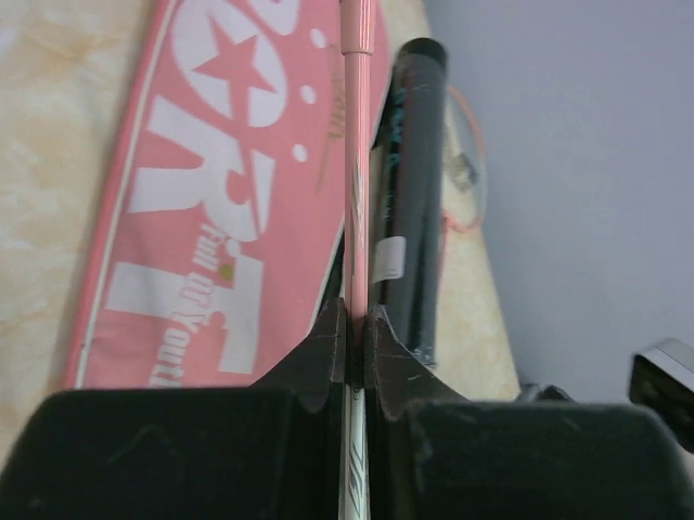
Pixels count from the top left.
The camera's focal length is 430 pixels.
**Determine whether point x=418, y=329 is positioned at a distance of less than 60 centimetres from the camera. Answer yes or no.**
Yes.

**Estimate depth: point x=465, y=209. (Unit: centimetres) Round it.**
63 centimetres.

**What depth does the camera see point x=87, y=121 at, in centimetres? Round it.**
25 centimetres.

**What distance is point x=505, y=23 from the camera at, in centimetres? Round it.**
65 centimetres.

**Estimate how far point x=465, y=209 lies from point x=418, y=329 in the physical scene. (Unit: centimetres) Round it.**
31 centimetres.

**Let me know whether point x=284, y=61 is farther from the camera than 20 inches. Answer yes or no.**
No.

